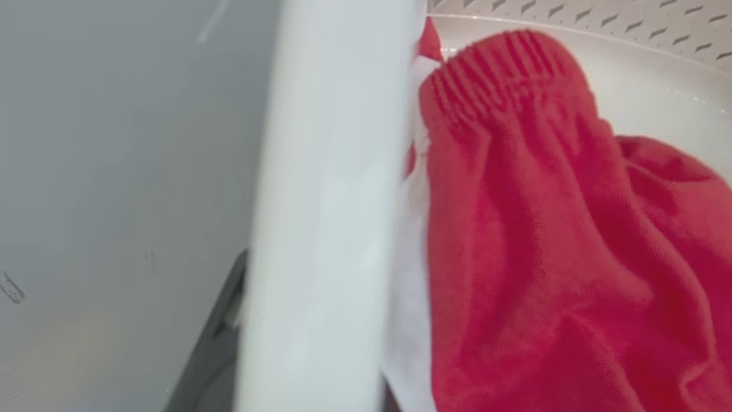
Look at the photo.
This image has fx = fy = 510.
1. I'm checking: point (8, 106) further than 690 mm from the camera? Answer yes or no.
No.
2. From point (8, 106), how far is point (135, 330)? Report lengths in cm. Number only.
18.9
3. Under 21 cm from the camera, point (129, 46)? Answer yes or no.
No.
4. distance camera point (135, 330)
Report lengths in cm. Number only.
33.1
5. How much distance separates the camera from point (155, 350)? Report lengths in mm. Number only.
333
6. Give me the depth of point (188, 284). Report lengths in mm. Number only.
351
